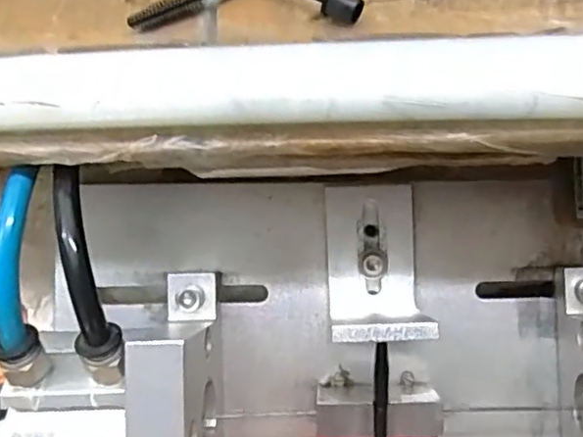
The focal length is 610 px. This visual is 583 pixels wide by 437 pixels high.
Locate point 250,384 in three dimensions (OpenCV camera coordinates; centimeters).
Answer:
(-1.8, 7.2, 26.9)

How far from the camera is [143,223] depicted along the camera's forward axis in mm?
277

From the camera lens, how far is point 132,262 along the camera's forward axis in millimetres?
276

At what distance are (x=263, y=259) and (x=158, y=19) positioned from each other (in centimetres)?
10.8

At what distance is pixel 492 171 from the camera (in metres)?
0.269

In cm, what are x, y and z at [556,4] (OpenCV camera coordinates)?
(8.9, -7.2, 19.8)

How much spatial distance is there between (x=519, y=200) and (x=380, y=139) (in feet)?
0.346

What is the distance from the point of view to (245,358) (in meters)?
0.270

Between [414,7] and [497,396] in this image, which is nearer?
[414,7]

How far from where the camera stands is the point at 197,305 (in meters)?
0.257

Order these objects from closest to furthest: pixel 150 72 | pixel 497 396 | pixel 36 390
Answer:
pixel 150 72 → pixel 36 390 → pixel 497 396

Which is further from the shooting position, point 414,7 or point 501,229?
point 501,229

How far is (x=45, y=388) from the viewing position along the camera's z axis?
217mm

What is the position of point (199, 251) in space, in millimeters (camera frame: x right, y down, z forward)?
(-40, 15, 275)

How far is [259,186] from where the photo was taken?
0.273 meters

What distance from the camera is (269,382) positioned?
269mm

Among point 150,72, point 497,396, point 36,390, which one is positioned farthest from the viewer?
point 497,396

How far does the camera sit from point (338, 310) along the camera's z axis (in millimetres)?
262

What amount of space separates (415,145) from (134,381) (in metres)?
0.118

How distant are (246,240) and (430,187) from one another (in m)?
0.084

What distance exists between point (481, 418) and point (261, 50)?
0.592ft

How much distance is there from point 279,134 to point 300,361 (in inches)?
4.57
